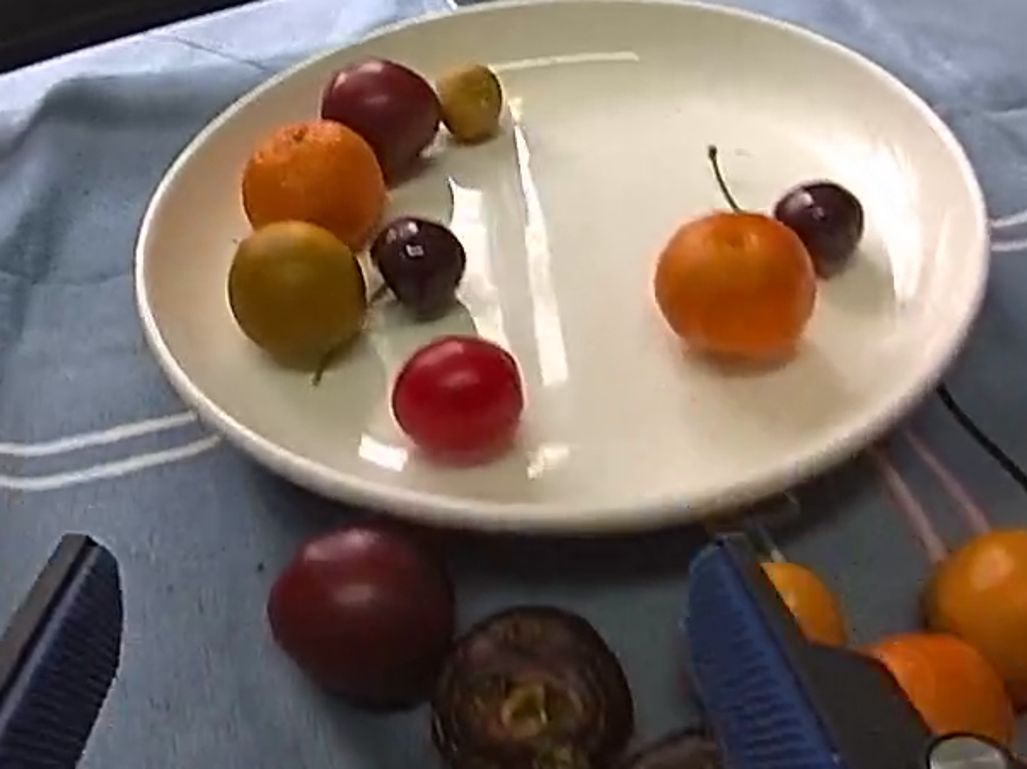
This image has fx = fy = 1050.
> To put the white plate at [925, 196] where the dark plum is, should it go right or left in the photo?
Left
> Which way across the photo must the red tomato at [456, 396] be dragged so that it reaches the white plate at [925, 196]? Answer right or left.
Right
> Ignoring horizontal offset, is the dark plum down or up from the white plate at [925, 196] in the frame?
Down
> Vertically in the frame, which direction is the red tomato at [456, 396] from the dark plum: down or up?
Up
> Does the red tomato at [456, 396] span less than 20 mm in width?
No
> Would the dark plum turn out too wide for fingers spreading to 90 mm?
No
